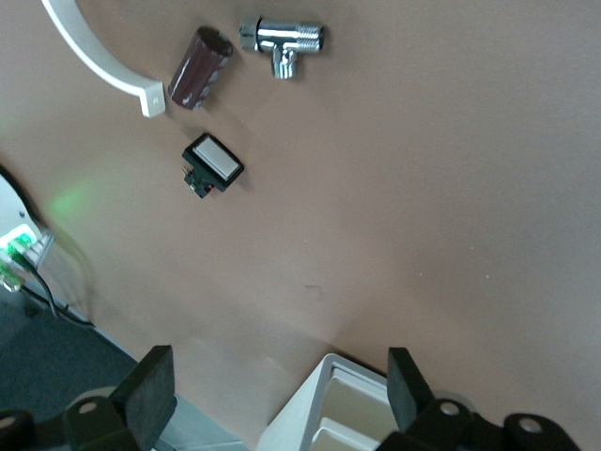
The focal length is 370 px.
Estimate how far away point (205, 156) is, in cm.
32.7
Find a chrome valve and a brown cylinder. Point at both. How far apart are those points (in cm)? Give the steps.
Chrome valve: pixel (283, 42), depth: about 25.2 cm
Brown cylinder: pixel (199, 69), depth: about 27.8 cm
Difference in the image plane: about 6.6 cm
Depth difference = 27.8 - 25.2 = 2.6 cm
Total distance = sqrt(difference in the image plane^2 + depth difference^2) = sqrt(6.6^2 + 2.6^2) = 7.1 cm
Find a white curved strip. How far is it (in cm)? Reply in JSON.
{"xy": [99, 66], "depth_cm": 31.1}
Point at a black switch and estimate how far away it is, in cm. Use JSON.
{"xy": [213, 164], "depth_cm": 32.8}
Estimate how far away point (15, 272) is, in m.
0.571
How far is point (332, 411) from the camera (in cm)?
43.2
